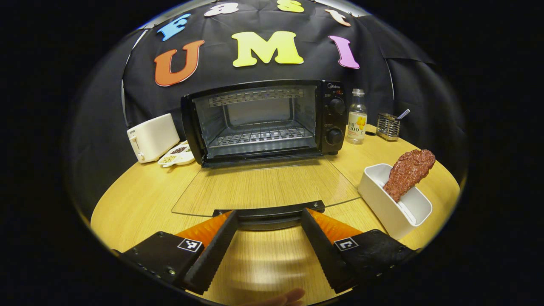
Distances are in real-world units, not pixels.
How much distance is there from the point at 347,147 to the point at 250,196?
28.6cm

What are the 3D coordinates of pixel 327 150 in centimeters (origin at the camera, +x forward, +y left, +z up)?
(27.2, -12.4, 1.3)

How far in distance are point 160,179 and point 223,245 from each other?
0.984 feet

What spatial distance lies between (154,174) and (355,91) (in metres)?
0.617

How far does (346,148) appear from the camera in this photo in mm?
324

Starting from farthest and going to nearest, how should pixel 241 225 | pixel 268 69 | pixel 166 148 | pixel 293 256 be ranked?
pixel 268 69 → pixel 166 148 → pixel 241 225 → pixel 293 256

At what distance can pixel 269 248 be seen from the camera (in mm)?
120

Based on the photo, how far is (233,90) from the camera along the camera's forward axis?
0.668 ft

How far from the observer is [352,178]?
8.47 inches

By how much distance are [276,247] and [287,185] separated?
0.403ft

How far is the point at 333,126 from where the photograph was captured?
0.240 m

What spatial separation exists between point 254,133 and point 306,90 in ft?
0.614

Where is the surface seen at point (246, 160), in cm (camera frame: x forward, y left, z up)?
(27.9, 4.9, -0.9)

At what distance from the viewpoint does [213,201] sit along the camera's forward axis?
0.652 ft

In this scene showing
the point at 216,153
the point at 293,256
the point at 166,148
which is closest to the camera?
the point at 293,256

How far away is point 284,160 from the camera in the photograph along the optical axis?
0.307 m

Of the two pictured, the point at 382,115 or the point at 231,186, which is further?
the point at 382,115

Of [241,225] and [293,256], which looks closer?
[293,256]

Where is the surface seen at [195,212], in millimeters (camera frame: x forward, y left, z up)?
(174, 118, -100)

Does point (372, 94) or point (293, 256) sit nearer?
point (293, 256)

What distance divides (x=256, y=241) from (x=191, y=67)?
0.745 m

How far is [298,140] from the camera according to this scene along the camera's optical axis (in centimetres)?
30.0

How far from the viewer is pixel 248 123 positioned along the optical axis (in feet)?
1.511
